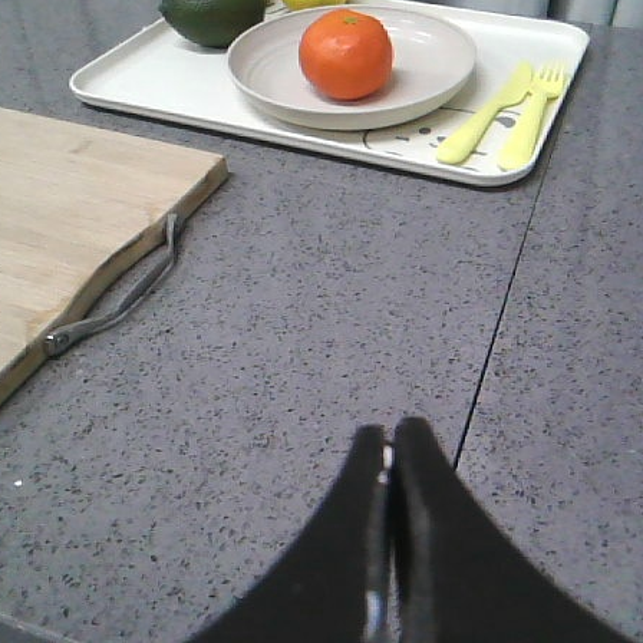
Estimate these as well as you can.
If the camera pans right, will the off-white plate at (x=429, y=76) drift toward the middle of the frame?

yes

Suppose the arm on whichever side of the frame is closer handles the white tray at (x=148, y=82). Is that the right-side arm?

no

